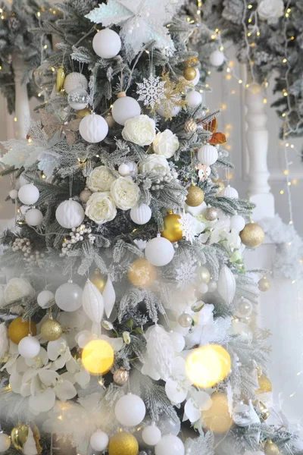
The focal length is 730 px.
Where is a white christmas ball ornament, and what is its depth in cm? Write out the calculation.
Position in the image: (129, 410)
Opposite edges: (126, 426), (133, 394)
Apparent span = √((133 - 126)² + (426 - 394)²) = 33 px
Actual span ≈ 8.2 cm
Distance = focal length · actual span / apparent span = 730 · 8.2 / 33 = 181.4 cm
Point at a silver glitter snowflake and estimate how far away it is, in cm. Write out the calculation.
Position in the image: (151, 91)
Opposite edges: (151, 109), (153, 74)
Apparent span = √((153 - 151)² + (109 - 74)²) = 35 px
Actual span ≈ 9.3 cm
Distance = focal length · actual span / apparent span = 730 · 9.3 / 35 = 194.0 cm
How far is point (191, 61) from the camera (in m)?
2.055
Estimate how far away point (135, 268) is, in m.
1.901
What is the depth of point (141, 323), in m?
1.933
